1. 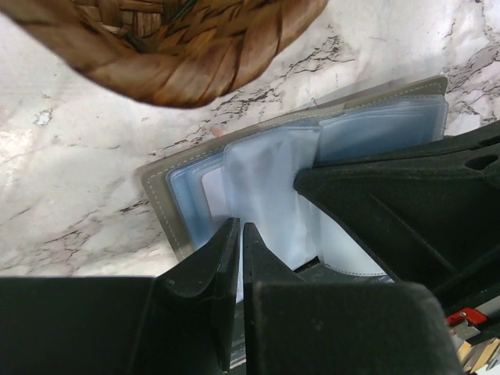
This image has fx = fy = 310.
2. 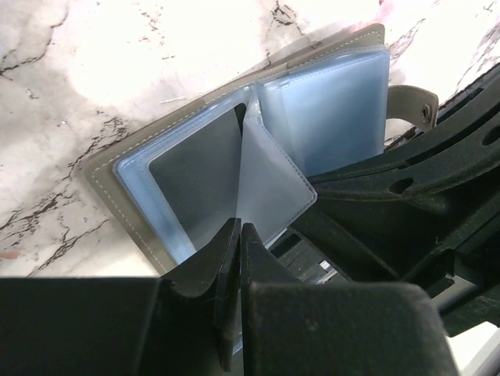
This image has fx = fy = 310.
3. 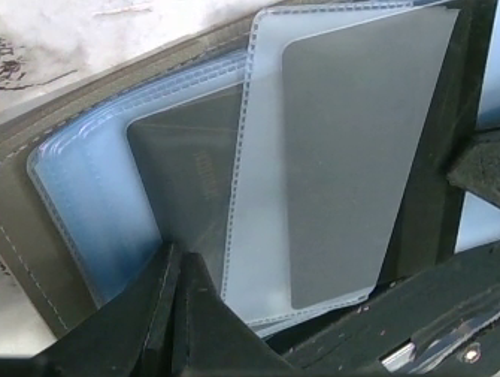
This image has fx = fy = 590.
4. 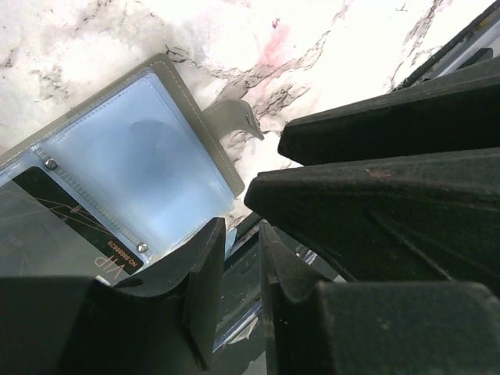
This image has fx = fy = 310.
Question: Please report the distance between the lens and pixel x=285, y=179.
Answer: approximately 8.2 cm

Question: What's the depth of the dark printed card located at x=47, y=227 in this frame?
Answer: approximately 15.3 cm

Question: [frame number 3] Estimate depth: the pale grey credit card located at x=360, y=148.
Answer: approximately 14.8 cm

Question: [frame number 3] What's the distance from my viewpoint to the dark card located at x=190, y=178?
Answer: approximately 13.5 cm

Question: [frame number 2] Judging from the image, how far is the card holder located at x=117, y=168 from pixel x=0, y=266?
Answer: approximately 6.2 cm

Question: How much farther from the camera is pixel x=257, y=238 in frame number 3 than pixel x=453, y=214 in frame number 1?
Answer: 3.5 cm

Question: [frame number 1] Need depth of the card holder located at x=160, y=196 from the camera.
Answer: approximately 14.1 cm

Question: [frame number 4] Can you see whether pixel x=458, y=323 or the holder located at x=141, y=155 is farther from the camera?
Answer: the holder located at x=141, y=155

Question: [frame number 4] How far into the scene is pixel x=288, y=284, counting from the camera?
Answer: approximately 7.4 cm

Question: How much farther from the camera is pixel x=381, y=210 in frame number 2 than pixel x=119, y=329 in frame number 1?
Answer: 10.2 cm

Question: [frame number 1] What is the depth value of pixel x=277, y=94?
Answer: approximately 14.1 cm

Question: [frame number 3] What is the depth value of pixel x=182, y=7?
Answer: approximately 12.1 cm

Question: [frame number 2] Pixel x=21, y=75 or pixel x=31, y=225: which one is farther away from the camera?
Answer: pixel x=31, y=225

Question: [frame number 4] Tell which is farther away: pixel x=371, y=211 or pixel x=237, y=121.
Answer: pixel x=237, y=121

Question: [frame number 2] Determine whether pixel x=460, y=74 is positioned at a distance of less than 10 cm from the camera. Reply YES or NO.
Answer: NO

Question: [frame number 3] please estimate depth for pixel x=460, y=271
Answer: approximately 24.7 cm

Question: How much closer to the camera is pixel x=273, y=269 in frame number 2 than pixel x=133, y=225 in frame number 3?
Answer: 4.7 cm

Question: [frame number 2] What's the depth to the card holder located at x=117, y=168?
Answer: approximately 12.2 cm

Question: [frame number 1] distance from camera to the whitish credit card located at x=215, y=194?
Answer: approximately 15.0 cm

